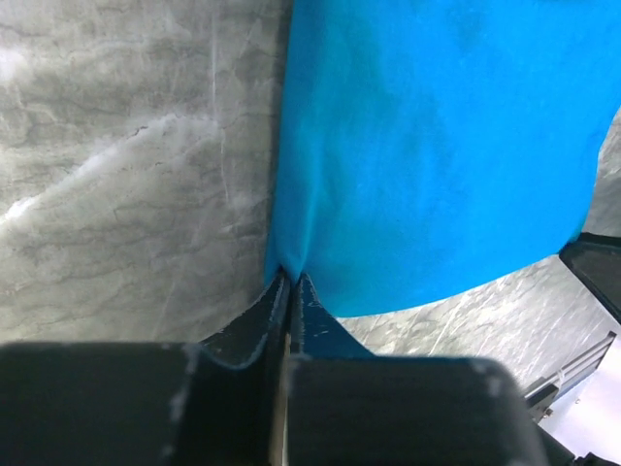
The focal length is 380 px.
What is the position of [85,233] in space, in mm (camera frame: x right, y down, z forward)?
(-63, -1, 106)

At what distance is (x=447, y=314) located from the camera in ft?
0.81

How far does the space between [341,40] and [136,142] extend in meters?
0.07

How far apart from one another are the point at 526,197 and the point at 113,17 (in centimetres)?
20.1

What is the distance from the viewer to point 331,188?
135 millimetres

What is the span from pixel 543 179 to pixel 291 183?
0.506ft

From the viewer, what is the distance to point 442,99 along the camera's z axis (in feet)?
0.47

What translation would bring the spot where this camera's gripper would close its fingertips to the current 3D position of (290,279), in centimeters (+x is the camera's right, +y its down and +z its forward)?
(-0.1, -0.2, -1.3)

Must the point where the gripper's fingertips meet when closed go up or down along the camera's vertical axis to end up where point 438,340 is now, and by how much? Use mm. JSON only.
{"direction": "down", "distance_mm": 54}

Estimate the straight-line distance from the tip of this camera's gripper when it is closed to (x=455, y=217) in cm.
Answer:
8.2

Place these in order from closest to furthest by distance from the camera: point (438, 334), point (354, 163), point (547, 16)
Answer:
point (354, 163)
point (547, 16)
point (438, 334)

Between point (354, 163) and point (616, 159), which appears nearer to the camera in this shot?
point (354, 163)

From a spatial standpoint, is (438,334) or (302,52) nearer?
(302,52)

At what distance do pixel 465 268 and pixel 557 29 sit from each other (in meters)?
0.12

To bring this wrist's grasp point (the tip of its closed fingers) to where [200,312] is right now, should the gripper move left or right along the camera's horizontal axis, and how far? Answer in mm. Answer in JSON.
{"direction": "left", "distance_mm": 34}

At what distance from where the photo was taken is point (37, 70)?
0.278 ft

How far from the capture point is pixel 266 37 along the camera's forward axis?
109 mm

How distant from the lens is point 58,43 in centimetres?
8.5

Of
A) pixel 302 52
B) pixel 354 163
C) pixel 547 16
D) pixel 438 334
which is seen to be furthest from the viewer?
pixel 438 334

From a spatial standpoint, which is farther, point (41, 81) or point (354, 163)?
point (354, 163)

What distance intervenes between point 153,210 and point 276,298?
45 millimetres

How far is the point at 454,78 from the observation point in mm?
142

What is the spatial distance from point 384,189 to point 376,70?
0.04 m

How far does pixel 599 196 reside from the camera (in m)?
0.30

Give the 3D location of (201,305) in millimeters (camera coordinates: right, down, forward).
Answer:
(-39, 25, 138)

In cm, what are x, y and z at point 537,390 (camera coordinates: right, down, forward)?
(29.0, 19.8, 47.8)

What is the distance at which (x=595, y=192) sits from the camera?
0.970ft
